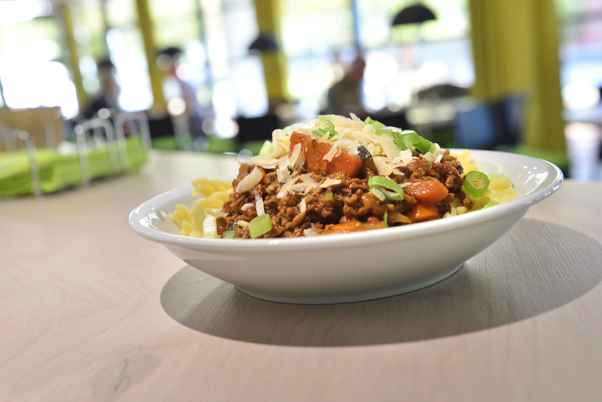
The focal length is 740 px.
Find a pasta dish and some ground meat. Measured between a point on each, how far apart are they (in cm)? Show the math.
Pasta dish: at (340, 183), depth ≈ 43.1 cm
Ground meat: at (336, 200), depth ≈ 42.8 cm
Offset across the image ≈ 1.0 cm
Depth offset = 43.1 - 42.8 = 0.3 cm
Total distance = √(offset across the image² + depth offset²) = √(1.0² + 0.3²) = 1.0 cm
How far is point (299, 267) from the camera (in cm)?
37.5
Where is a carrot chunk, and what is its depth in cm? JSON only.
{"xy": [319, 154], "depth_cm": 45.5}
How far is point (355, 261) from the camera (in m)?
0.369
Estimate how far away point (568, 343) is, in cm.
35.2
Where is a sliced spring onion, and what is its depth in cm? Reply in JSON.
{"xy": [413, 141], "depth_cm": 46.8}
